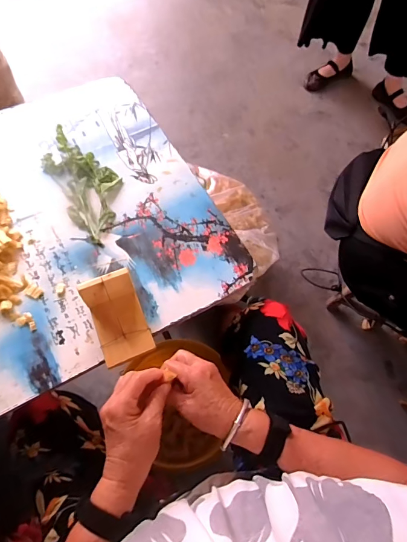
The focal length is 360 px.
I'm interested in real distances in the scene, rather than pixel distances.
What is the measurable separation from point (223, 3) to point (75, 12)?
0.724 meters

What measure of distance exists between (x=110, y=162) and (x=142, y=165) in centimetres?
6.2

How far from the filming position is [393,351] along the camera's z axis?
3.428ft

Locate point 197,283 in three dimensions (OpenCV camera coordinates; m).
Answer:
(-0.010, 0.020, 0.588)

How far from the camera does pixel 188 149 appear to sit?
4.553 feet

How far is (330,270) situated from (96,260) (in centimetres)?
79.7

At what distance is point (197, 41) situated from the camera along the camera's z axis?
1.763 m

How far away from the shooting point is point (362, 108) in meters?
1.491

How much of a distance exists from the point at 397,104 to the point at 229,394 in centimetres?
145.3

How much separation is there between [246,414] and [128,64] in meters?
1.608

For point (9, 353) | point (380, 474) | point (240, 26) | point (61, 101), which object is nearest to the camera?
point (380, 474)

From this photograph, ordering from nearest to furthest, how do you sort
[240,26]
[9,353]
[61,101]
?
[9,353] → [61,101] → [240,26]

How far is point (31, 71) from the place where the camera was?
4.591 ft

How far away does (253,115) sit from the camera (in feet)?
4.703

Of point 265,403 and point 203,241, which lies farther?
point 203,241

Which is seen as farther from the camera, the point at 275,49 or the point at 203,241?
the point at 275,49

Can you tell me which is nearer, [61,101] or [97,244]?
[97,244]

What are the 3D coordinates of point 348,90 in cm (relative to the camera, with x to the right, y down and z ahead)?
(61.7, -76.6, 152.9)

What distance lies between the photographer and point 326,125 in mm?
1417

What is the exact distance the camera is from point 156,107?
1513 mm

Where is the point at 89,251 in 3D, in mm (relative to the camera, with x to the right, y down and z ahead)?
(-193, -33, 608)

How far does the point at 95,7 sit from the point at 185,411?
1.991 meters

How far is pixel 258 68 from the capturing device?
171.9 centimetres
